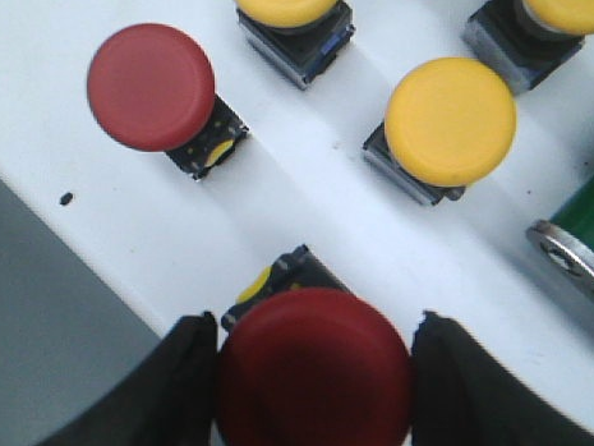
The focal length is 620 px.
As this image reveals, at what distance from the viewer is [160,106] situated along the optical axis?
0.617 feet

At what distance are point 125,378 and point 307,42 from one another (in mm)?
157

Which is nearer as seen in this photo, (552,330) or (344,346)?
(344,346)

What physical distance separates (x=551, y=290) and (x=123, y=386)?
20.5 centimetres

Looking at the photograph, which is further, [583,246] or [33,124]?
[33,124]

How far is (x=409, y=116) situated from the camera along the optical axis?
0.184 m

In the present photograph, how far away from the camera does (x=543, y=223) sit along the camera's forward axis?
19.2 cm

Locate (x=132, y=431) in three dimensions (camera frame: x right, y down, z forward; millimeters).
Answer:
(-20, 25, 78)

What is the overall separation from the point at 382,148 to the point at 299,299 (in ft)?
0.384

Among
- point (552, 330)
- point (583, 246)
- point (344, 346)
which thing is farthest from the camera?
point (552, 330)

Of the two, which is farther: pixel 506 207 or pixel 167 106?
pixel 506 207

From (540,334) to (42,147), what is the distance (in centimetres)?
21.9

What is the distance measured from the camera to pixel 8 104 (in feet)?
0.876

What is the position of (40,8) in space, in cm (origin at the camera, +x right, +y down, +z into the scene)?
(-10.8, -9.0, 26.8)

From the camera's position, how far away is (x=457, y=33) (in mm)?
258

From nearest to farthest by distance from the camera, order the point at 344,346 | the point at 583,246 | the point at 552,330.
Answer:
the point at 344,346 → the point at 583,246 → the point at 552,330

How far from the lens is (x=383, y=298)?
0.842 feet

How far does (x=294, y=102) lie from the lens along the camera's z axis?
0.261 metres

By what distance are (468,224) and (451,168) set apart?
0.079 metres

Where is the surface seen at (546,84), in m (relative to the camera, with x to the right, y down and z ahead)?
(0.102, -0.057, 0.255)

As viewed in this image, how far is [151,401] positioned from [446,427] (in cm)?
4.7

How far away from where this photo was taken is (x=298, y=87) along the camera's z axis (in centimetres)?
26.0

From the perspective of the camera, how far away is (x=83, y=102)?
0.266 m
